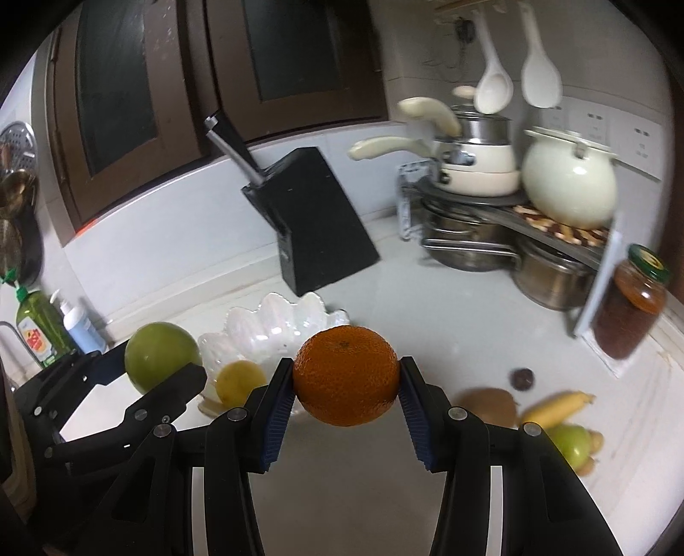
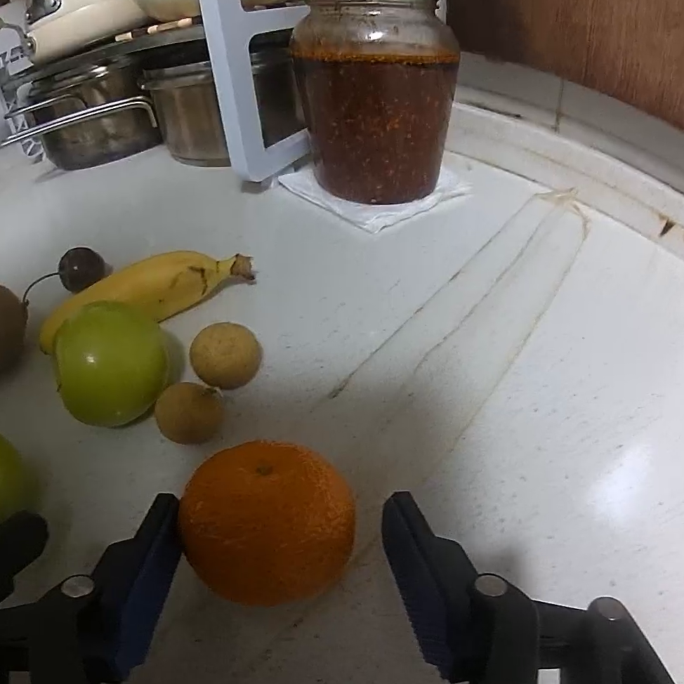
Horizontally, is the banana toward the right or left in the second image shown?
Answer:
left
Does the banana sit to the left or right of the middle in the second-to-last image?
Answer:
right
